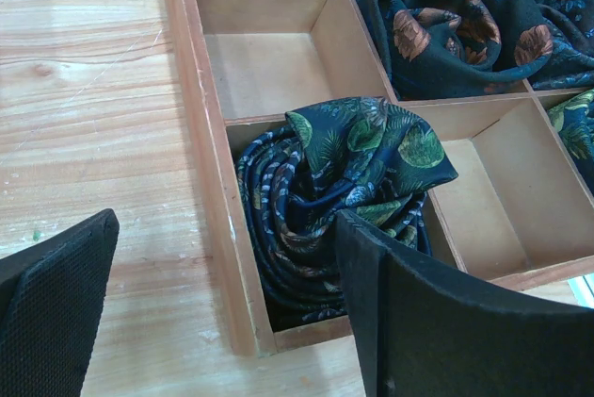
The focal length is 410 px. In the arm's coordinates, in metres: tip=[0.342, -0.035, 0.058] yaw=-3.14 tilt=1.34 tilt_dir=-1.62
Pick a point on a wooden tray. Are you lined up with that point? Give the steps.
Wooden tray: at (200, 114)
Spot straight below the gripper: (226, 222)
Error right in the picture ≈ -0.011 m
Error up in the picture ≈ 0.050 m
Picture right, in the arm's axes = (cos(yaw), sin(yaw)) = (cos(-3.14), sin(-3.14)) = (-1.000, -0.002)
Picture up, in the arm's axes = (-sin(yaw), cos(yaw)) = (0.002, -1.000)
Move = error right × picture right + error up × picture up = -0.011 × (-1.000, -0.002) + 0.050 × (0.002, -1.000) = (0.011, -0.050) m
Goal = tip + move = (0.342, -0.035) + (0.011, -0.050) = (0.353, -0.085) m
Distance to move = √(0.011² + (-0.050)²) = 0.051 m
Lined up (within 0.02 m)? 0.051 ≥ 0.02, so no
